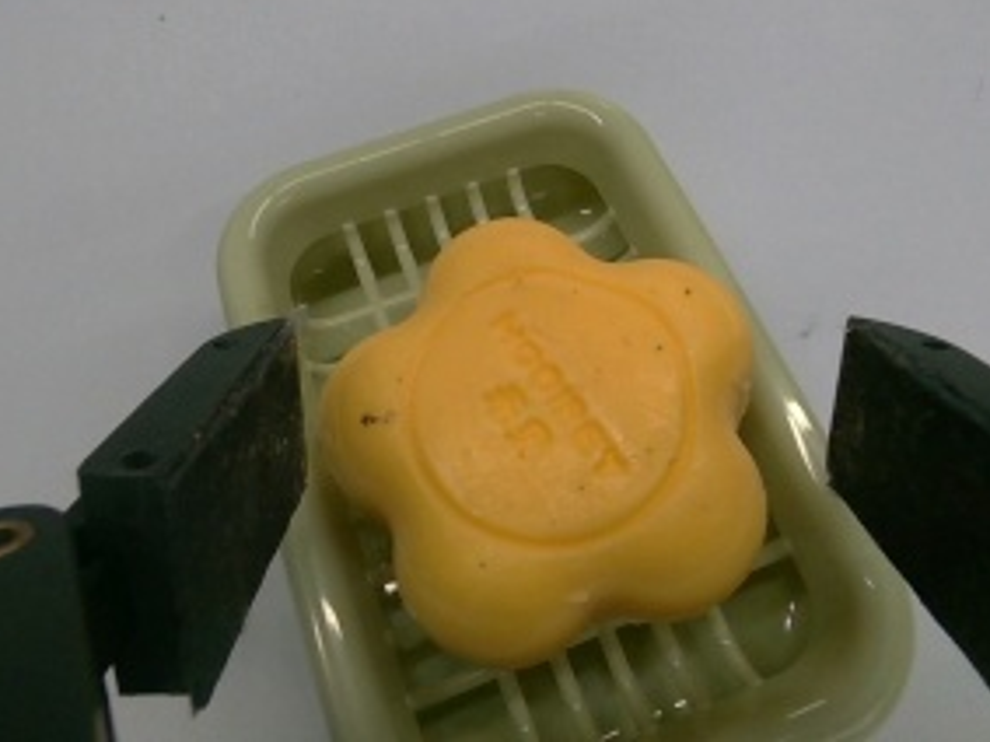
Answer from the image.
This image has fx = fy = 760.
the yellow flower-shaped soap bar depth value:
93 mm
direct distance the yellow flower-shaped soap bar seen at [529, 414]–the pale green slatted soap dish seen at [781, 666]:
60 mm
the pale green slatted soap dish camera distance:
114 mm
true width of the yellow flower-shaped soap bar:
54 mm
